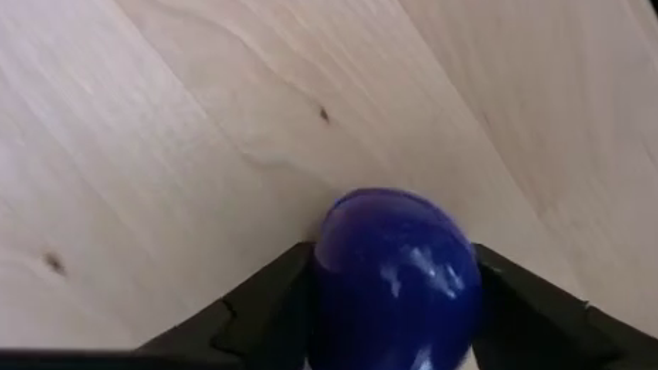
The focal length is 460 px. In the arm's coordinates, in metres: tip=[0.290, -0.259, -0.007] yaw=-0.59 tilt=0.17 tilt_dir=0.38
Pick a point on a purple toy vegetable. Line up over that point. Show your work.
Purple toy vegetable: pixel (394, 301)
Going straight down, the gripper lands at: (381, 266)
Error right in the image: about -0.003 m
Error up in the image: about 0.005 m (measured parallel to the ground, though from here the point appears below the landing spot)
Image right, in the arm's axes = (cos(yaw), sin(yaw)) = (cos(-0.59), sin(-0.59)) = (0.831, -0.556)
Image up, in the arm's axes = (-sin(yaw), cos(yaw)) = (0.556, 0.831)
Move = error right * image right + error up * image up = -0.003 * (0.831, -0.556) + 0.005 * (0.556, 0.831) = (0.000, 0.006) m
New position = tip + move = (0.290, -0.259) + (0.000, 0.006) = (0.290, -0.253) m
Length of the move = sqrt(0.000^2 + 0.006^2) = 0.006 m
Already lined up (within 0.02 m)? 0.006 < 0.02, so yes
